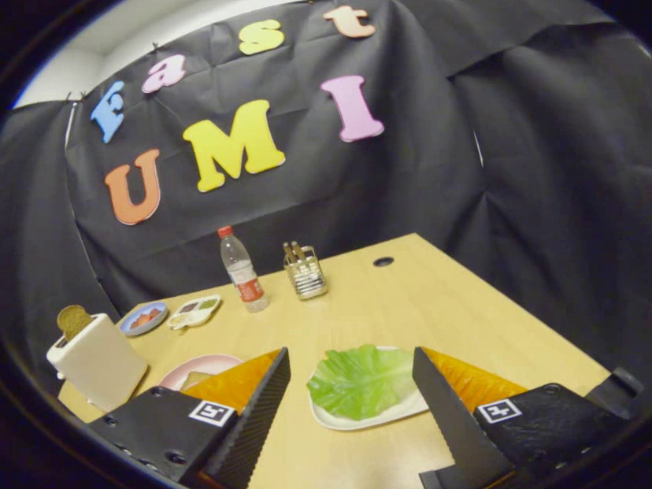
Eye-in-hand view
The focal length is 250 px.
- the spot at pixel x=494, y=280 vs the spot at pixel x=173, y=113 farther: The spot at pixel x=494, y=280.
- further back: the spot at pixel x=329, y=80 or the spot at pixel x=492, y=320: The spot at pixel x=329, y=80.
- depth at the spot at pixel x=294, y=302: 58 cm.
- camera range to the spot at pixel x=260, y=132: 82 cm.
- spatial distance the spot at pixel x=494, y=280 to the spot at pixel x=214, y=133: 135 cm.
